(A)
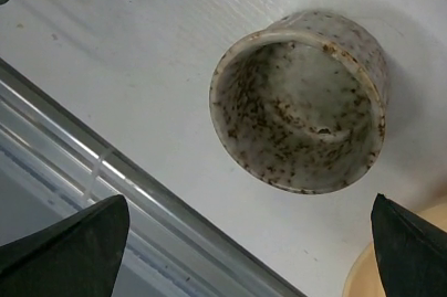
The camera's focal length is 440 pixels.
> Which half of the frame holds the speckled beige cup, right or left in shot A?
right
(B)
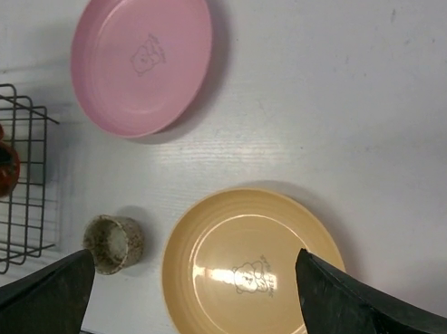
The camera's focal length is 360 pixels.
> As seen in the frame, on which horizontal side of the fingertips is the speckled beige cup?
left
